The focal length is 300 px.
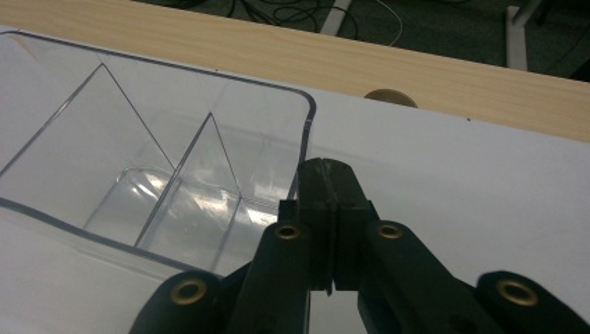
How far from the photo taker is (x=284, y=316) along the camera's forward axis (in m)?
0.050

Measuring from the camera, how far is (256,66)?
0.916ft

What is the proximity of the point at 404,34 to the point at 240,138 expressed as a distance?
125.4cm

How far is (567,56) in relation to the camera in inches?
44.94

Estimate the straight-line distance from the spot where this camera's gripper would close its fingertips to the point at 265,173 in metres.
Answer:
0.089

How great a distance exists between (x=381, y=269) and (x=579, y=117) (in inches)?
11.51

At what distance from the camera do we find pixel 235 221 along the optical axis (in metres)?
0.180

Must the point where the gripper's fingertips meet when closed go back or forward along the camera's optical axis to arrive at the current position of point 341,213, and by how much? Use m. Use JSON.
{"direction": "back", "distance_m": 0.034}

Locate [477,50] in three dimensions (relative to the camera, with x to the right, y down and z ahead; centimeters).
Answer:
(72.6, -45.8, 118.8)

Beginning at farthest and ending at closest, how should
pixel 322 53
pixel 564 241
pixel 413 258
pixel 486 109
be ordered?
pixel 322 53, pixel 486 109, pixel 564 241, pixel 413 258

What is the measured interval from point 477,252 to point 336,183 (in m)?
0.128

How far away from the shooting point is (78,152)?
0.206 meters

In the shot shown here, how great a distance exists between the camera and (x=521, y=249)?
170 millimetres

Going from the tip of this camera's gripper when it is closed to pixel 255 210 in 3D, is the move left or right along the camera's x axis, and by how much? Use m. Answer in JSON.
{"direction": "left", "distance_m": 0.033}

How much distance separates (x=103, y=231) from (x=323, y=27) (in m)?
1.251

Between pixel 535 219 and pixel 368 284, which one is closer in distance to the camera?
pixel 368 284

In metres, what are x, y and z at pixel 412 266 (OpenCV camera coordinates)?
(0.024, 0.020, 0.060)

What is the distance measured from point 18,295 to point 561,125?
0.387 metres

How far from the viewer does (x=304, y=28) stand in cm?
126.2

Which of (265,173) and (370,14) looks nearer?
(265,173)

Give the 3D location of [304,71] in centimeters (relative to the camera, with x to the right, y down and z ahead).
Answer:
(0.9, -8.6, 27.6)

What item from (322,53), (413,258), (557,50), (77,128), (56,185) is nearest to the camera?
(413,258)

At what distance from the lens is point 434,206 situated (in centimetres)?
18.4

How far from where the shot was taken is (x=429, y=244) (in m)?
0.172

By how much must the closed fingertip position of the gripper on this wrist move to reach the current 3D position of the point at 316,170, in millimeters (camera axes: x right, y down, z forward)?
(-1, -5, -10)
